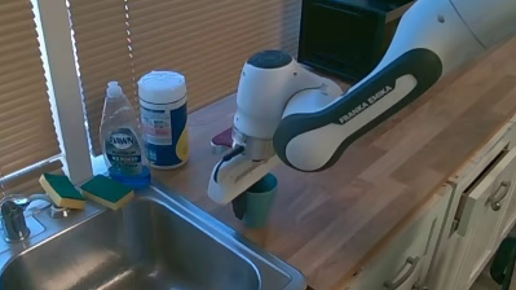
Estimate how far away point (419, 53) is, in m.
0.670
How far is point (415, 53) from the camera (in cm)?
67.2
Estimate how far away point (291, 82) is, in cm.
81.5
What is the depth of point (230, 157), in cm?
87.3
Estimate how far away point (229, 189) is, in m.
0.893
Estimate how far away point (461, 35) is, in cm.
66.6
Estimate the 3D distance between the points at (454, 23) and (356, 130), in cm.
18.3
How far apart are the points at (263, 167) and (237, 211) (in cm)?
10.9
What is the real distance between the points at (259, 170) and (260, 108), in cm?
15.8
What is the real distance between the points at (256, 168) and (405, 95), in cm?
32.1
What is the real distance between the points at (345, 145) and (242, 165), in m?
0.203
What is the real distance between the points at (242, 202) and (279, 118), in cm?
20.3
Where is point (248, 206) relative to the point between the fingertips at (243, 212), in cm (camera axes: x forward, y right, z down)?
0.4, 1.1, -1.2
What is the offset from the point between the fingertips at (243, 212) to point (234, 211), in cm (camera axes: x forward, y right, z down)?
-2.0, -1.9, -0.6
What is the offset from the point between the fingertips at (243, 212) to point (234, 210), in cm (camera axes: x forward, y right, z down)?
-2.3, -1.9, -0.8
